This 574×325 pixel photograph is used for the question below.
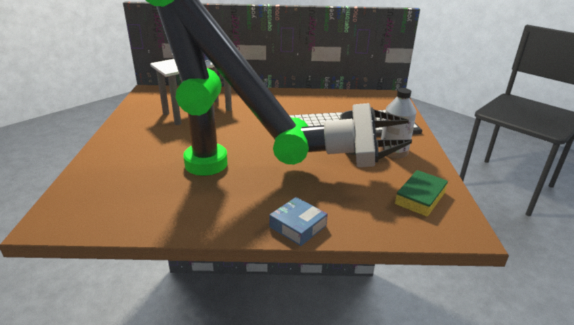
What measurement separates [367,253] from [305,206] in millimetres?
139

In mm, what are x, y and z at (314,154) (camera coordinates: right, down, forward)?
(64, -18, 984)

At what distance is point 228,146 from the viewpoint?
3.311 feet

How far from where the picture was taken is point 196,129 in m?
0.86

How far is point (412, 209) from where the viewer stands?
804mm

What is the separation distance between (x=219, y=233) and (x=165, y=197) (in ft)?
0.53

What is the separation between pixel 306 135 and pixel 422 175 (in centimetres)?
25.2

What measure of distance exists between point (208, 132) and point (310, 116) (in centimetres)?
34.6

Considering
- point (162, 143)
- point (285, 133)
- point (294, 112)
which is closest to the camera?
point (285, 133)

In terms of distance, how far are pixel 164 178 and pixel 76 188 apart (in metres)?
0.17

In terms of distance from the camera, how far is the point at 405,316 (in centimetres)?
165.4

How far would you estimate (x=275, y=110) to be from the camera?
82.6 centimetres

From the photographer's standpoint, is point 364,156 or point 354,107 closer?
point 364,156

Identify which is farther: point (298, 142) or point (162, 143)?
point (162, 143)

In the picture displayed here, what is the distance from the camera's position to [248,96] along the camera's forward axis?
0.81 m

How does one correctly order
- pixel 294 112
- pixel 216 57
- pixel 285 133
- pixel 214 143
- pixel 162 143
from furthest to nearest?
pixel 294 112
pixel 162 143
pixel 214 143
pixel 285 133
pixel 216 57

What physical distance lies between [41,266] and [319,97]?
1.46m

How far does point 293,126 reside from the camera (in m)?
0.85

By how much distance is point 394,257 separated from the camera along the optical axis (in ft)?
2.35

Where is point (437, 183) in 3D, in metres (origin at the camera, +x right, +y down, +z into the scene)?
(0.301, 0.041, 0.839)

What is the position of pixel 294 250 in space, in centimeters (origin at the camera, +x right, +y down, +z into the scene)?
(1.3, 14.8, 71.1)

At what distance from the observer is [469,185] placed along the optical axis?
245.1cm
